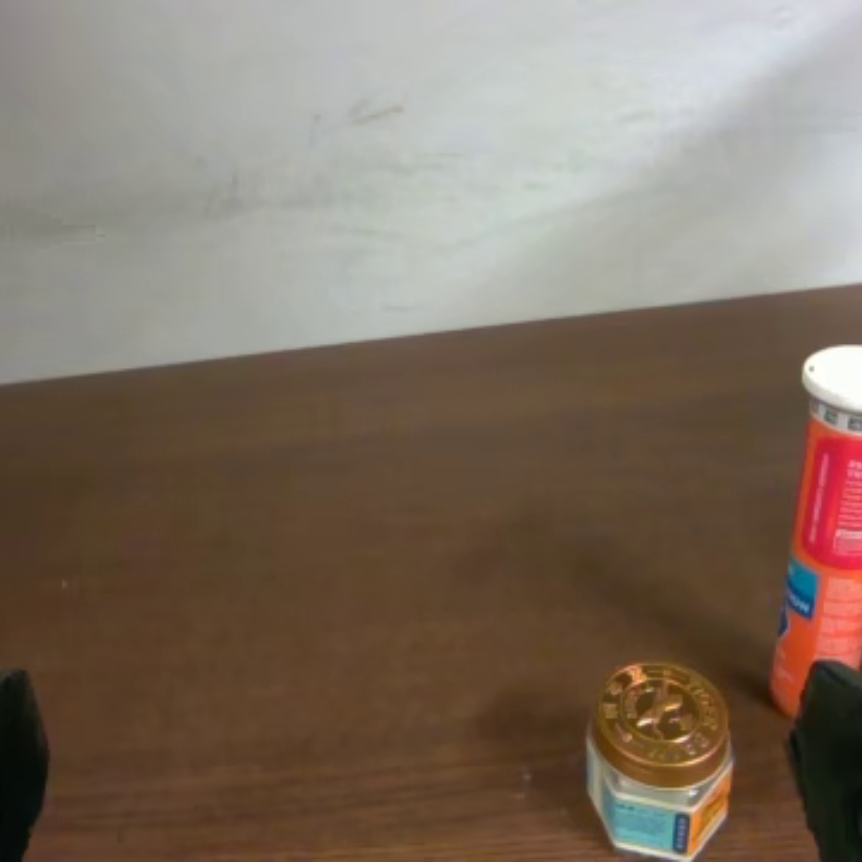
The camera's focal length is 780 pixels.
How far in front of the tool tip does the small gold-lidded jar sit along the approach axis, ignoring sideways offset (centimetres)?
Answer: 8.7 centimeters
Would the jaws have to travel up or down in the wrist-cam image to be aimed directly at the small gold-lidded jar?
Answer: Down
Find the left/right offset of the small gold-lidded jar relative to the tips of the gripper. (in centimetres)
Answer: Right 6.6 centimeters
